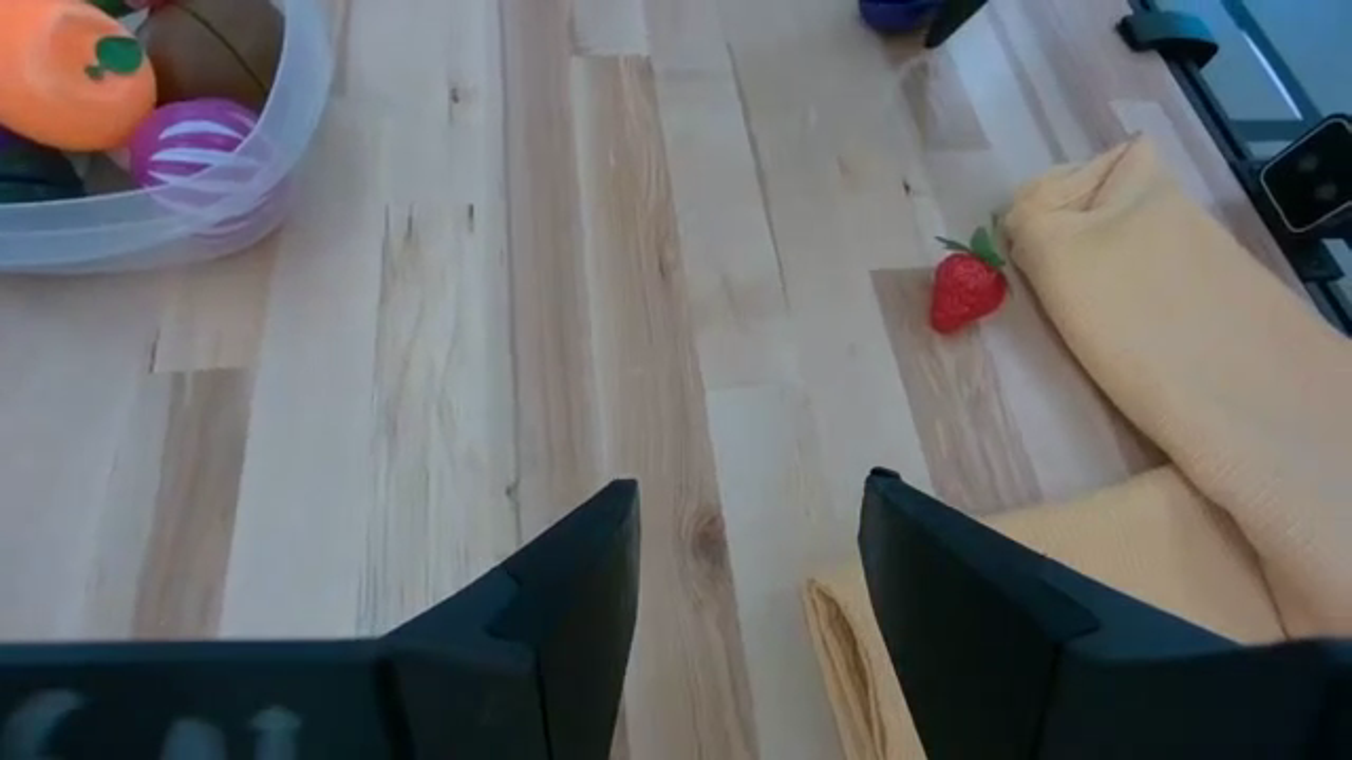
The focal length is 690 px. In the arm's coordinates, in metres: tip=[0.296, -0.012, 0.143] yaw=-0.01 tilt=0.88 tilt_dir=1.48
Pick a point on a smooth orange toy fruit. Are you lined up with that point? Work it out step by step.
Smooth orange toy fruit: at (77, 77)
Where the gripper would land, going straight down: (668, 656)
Gap right in the picture: about -0.215 m
Gap up in the picture: about 0.171 m
Picture right, in the arm's axes = (cos(yaw), sin(yaw)) = (cos(-0.01), sin(-0.01)) = (1.000, -0.010)
Picture up, in the arm's axes = (-sin(yaw), cos(yaw)) = (0.010, 1.000)
Move = gap right * picture right + gap up * picture up = -0.215 * (1.000, -0.010) + 0.171 * (0.010, 1.000) = (-0.213, 0.173) m
Goal = tip + move = (0.296, -0.012) + (-0.213, 0.173) = (0.083, 0.161) m
Distance to move = sqrt((-0.213)^2 + 0.173^2) = 0.274 m
Lined up (within 0.02 m)? 0.274 >= 0.02, so no
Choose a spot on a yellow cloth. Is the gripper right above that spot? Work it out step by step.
Yellow cloth: at (1143, 537)
Where the gripper would land, going straight down: (668, 656)
Gap right in the picture: about 0.184 m
Gap up in the picture: about 0.045 m
Picture right, in the arm's axes = (cos(yaw), sin(yaw)) = (cos(-0.01), sin(-0.01)) = (1.000, -0.010)
Picture up, in the arm's axes = (-sin(yaw), cos(yaw)) = (0.010, 1.000)
Move = gap right * picture right + gap up * picture up = 0.184 * (1.000, -0.010) + 0.045 * (0.010, 1.000) = (0.184, 0.043) m
Goal = tip + move = (0.296, -0.012) + (0.184, 0.043) = (0.480, 0.031) m
Distance to move = sqrt(0.184^2 + 0.043^2) = 0.189 m
Lined up (within 0.02 m)? 0.189 >= 0.02, so no
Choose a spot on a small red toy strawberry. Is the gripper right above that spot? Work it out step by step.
Small red toy strawberry: at (968, 277)
Where the gripper would land, going straight down: (668, 656)
Gap right in the picture: about 0.124 m
Gap up in the picture: about 0.150 m
Picture right, in the arm's axes = (cos(yaw), sin(yaw)) = (cos(-0.01), sin(-0.01)) = (1.000, -0.010)
Picture up, in the arm's axes = (-sin(yaw), cos(yaw)) = (0.010, 1.000)
Move = gap right * picture right + gap up * picture up = 0.124 * (1.000, -0.010) + 0.150 * (0.010, 1.000) = (0.126, 0.149) m
Goal = tip + move = (0.296, -0.012) + (0.126, 0.149) = (0.422, 0.137) m
Distance to move = sqrt(0.126^2 + 0.149^2) = 0.195 m
Lined up (within 0.02 m)? 0.195 >= 0.02, so no
